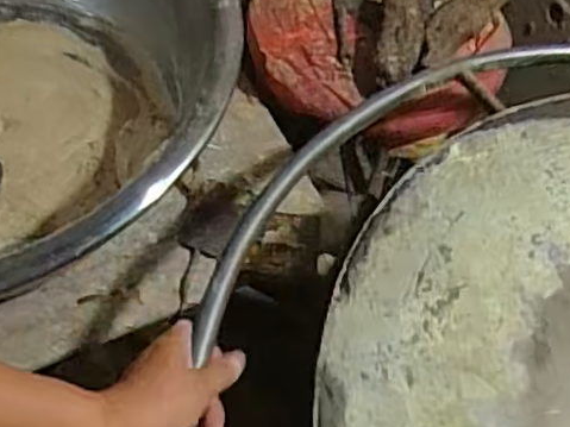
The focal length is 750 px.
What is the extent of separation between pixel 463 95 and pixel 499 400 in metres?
0.421

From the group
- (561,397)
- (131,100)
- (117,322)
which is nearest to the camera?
(561,397)

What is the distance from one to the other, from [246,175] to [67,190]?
0.201 m

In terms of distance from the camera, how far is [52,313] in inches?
30.15

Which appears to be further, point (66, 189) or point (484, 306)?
point (66, 189)

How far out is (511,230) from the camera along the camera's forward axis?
1.993ft

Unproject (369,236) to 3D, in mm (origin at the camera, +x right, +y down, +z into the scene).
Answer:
(66, 17, 601)

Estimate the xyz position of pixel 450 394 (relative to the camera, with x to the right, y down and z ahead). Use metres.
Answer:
(0.112, 0.122, 0.532)

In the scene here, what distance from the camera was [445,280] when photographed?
1.899 feet

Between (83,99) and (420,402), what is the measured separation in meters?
0.559

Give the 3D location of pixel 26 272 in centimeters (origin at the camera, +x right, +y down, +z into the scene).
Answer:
(-20.6, 4.6, 60.0)

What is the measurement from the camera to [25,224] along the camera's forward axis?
2.621 feet

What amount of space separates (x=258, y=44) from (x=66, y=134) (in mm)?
254

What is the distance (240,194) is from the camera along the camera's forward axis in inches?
33.22

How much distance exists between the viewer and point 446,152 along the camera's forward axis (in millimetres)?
646

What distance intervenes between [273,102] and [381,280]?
1.301 feet

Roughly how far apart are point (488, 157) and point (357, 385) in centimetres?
23.7

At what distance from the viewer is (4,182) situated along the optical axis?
818mm

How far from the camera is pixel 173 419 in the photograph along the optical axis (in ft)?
1.632

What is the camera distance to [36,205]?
804mm

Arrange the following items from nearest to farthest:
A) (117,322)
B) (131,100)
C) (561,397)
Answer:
1. (561,397)
2. (117,322)
3. (131,100)

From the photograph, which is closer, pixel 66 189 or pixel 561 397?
pixel 561 397
